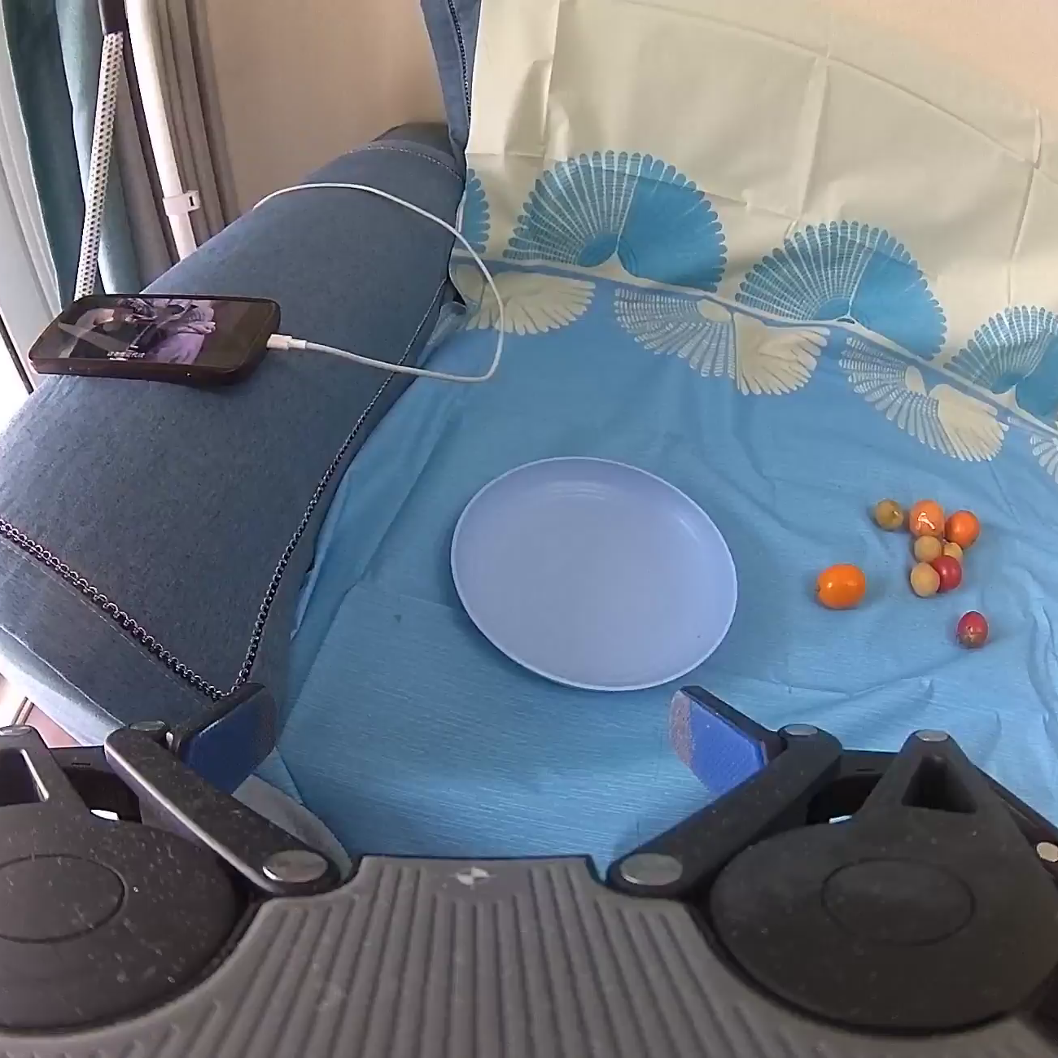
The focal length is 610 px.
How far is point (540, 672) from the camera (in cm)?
33.9
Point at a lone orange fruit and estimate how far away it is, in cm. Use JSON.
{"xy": [841, 587], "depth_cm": 38.2}
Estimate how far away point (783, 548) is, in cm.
42.8
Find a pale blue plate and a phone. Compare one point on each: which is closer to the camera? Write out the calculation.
Pale blue plate: pixel (594, 574), depth ≈ 40.3 cm
Phone: pixel (157, 338), depth ≈ 30.1 cm
Compare the depths: 30.1 < 40.3
Closer to the camera: phone
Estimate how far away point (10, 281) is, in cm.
70.3
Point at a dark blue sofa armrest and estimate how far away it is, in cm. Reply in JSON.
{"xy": [169, 489], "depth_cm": 27.1}
